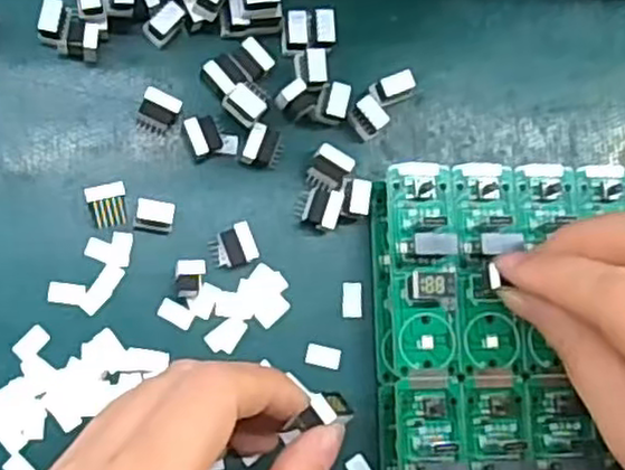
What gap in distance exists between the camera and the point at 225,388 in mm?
196

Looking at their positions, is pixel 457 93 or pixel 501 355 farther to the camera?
pixel 457 93

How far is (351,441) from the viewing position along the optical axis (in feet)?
0.866

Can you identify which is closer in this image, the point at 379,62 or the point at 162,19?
the point at 162,19

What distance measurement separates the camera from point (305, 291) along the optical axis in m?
0.266

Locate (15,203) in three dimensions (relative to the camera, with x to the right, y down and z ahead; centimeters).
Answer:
(-9.6, -1.0, 24.4)

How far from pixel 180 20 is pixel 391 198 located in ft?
0.301

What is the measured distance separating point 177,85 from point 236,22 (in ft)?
0.094

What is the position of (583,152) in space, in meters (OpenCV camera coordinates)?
(0.096, -0.030, 0.298)

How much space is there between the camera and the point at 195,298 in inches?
10.03

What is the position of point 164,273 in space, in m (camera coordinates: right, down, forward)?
(-0.049, 0.013, 0.254)

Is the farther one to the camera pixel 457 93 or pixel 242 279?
pixel 457 93

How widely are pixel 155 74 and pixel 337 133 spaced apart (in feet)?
0.215

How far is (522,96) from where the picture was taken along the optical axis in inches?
11.65

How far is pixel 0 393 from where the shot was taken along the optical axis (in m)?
0.235

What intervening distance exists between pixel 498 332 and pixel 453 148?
0.219ft

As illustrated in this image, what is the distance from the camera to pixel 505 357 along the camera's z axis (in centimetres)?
26.3

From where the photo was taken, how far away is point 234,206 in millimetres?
264

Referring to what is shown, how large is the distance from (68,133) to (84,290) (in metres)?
0.052

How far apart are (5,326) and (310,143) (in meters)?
0.118

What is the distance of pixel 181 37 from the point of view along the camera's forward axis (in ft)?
0.869
